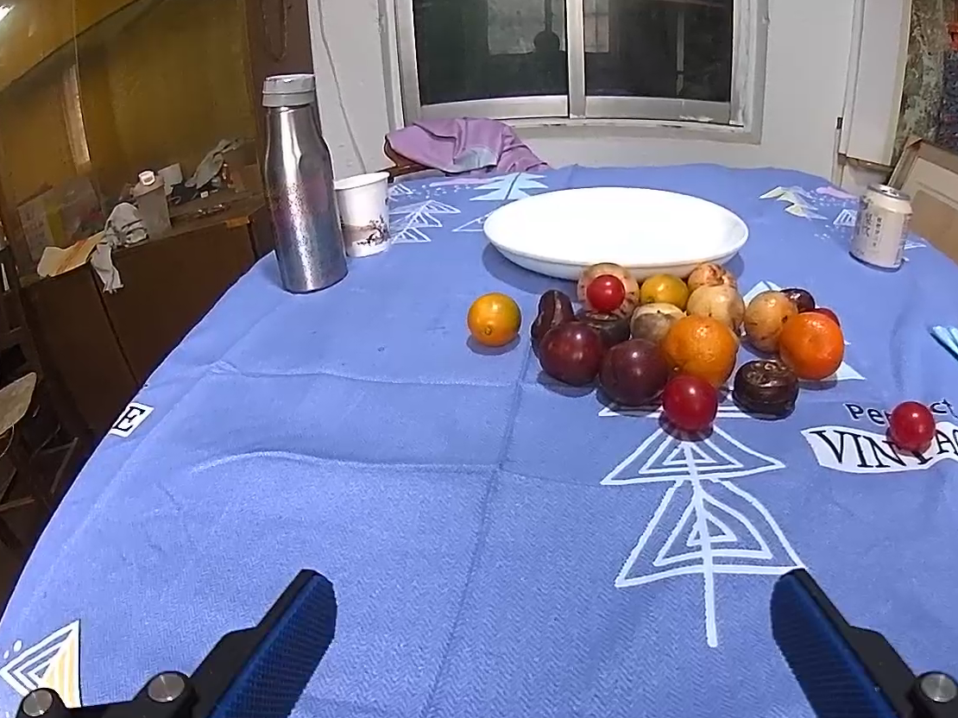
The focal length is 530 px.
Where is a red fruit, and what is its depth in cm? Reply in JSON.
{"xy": [687, 402], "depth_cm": 28.5}
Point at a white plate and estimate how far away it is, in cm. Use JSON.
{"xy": [562, 231], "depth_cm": 54.3}
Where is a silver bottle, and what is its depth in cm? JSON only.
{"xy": [299, 173], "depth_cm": 40.8}
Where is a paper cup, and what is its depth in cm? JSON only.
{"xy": [361, 196], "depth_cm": 49.7}
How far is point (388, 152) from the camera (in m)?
1.243
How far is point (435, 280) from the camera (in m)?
0.471
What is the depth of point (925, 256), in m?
0.521
